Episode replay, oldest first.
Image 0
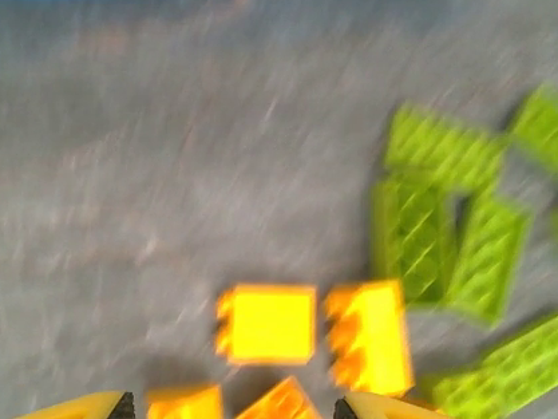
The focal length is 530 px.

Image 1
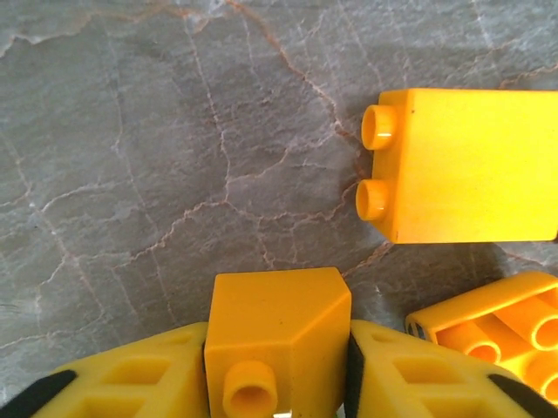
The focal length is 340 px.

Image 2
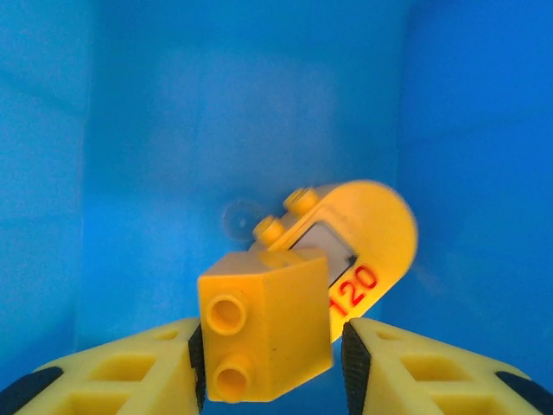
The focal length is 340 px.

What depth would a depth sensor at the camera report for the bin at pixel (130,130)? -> The bin at pixel (130,130) sits about 13.2 centimetres away.
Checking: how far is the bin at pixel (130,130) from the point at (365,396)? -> approx 12.0 centimetres
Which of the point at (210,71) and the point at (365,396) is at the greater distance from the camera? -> The point at (210,71) is further.
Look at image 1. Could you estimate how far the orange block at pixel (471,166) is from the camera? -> I'd estimate 6.9 centimetres.
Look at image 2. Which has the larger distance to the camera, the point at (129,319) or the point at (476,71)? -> The point at (129,319).
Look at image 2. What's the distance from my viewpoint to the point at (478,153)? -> Roughly 10.0 centimetres.
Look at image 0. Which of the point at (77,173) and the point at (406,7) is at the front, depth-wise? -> That would be the point at (77,173).
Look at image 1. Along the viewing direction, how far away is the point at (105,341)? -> 9.0 centimetres, roughly.
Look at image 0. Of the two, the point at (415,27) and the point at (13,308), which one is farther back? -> I think the point at (415,27).
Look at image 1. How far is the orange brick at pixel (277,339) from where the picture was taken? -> Looks like 6.5 centimetres.
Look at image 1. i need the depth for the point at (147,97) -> Roughly 7.4 centimetres.
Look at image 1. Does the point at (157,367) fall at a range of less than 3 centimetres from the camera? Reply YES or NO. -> NO
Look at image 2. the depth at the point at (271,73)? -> About 13.7 centimetres.
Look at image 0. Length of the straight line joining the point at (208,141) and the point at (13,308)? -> Estimated: 11.7 centimetres.
